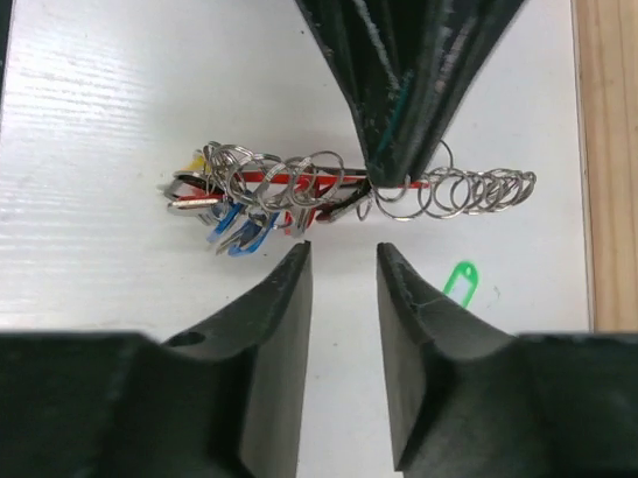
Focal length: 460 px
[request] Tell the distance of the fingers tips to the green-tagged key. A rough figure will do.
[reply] The green-tagged key is 19 cm away.
